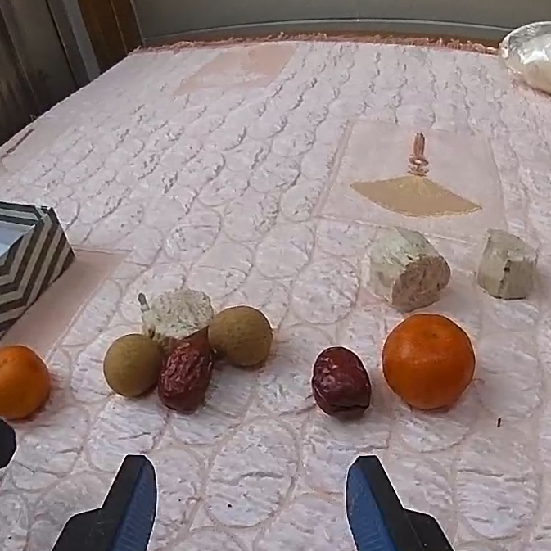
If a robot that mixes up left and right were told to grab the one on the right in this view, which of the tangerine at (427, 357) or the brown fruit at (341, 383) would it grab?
The brown fruit
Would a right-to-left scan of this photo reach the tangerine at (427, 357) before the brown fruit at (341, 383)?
Yes
